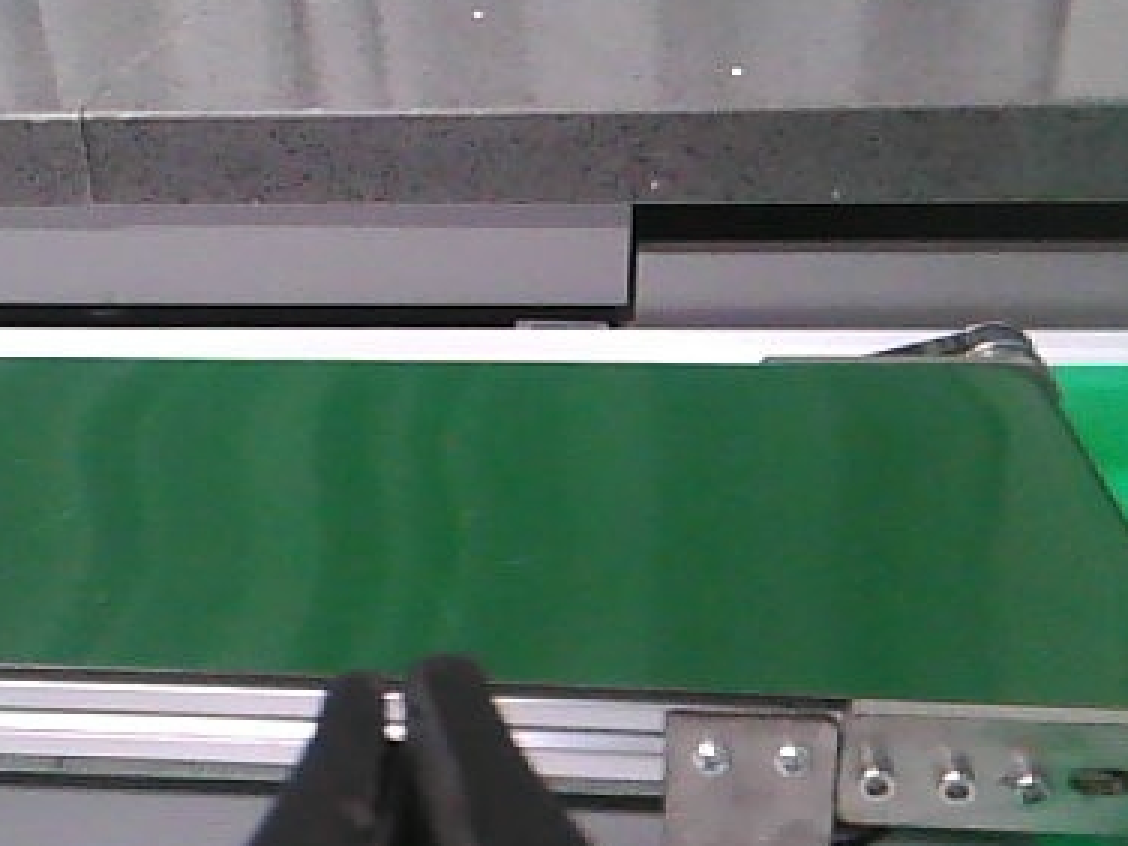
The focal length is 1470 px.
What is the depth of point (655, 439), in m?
0.387
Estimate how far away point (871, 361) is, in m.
0.421
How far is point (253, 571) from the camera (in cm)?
34.1
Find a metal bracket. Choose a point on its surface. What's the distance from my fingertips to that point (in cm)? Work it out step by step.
Where the fingertips would meet: pixel (427, 781), depth ≈ 11.7 cm
Metal bracket: pixel (748, 772), depth ≈ 29.6 cm
Ahead = object depth − fingertip depth = 29.6 − 11.7 = 17.9 cm
Right of the fingertips ≈ 6.9 cm
Down from the fingertips ≈ 4.7 cm
Distance = √(ahead² + right² + down²) = √(17.9² + 6.9² + 4.7²) = 19.8 cm
